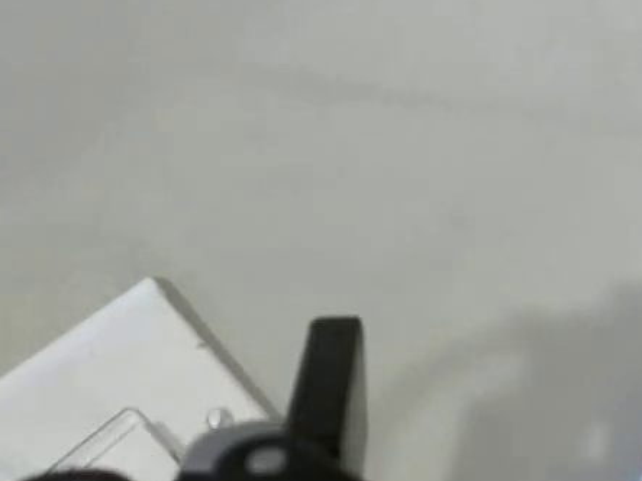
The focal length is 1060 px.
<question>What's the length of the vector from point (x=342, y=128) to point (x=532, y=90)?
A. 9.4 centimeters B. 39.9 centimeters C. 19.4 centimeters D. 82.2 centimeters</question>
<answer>A. 9.4 centimeters</answer>
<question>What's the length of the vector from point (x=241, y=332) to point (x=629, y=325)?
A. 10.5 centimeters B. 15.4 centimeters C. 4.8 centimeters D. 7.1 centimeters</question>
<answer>B. 15.4 centimeters</answer>
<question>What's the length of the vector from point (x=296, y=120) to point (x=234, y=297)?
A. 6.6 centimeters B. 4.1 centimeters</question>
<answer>A. 6.6 centimeters</answer>
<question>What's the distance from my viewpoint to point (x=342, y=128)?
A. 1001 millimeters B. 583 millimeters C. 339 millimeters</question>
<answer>C. 339 millimeters</answer>
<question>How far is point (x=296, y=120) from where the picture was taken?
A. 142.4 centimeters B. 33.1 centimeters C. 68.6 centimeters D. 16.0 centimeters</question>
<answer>B. 33.1 centimeters</answer>
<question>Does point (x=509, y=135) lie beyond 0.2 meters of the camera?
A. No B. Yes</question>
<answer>B. Yes</answer>
